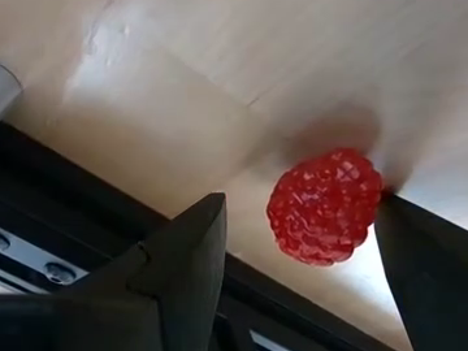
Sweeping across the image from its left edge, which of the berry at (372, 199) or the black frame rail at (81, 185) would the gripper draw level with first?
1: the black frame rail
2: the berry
1
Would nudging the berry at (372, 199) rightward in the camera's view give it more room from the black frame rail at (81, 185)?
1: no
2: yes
2
